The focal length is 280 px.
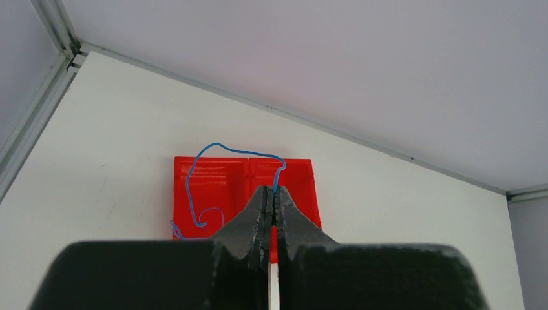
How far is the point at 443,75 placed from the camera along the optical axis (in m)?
0.477

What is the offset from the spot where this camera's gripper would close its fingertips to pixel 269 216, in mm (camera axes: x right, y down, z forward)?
(-1, 3, -49)

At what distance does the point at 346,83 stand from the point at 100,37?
47.2cm

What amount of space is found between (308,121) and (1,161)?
545 mm

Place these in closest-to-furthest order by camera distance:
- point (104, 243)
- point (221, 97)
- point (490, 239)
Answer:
point (104, 243) → point (221, 97) → point (490, 239)

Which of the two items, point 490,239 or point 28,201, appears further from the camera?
point 490,239

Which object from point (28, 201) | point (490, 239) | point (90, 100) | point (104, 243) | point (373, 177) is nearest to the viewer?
point (104, 243)

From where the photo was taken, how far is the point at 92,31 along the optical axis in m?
0.511

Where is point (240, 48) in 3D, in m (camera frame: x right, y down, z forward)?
(-0.066, -0.193, 0.493)

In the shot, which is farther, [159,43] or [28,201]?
[159,43]

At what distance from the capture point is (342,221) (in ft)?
1.914

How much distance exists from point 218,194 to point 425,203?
49.4cm

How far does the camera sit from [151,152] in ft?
1.650

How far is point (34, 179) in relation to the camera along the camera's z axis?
1.418ft

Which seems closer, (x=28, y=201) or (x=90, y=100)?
(x=28, y=201)

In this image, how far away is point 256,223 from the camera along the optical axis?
0.092m

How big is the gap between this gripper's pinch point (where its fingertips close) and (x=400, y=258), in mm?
118

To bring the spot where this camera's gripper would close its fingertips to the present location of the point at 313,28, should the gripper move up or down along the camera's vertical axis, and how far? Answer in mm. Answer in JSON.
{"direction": "up", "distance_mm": 221}

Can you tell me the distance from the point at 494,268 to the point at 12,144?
102.1cm

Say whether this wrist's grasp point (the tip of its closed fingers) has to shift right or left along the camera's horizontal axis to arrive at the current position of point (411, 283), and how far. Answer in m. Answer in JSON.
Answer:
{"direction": "right", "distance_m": 0.016}

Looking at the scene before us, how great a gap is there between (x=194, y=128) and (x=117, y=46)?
21.6 cm

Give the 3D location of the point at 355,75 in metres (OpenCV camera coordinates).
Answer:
(0.140, -0.149, 0.507)

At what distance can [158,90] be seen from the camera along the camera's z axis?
0.547 meters

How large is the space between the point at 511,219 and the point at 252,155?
76.5 cm

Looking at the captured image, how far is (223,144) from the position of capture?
21.78 inches

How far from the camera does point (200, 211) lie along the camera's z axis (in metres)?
0.497

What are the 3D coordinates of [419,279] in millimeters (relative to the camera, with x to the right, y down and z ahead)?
(16, 14, 31)
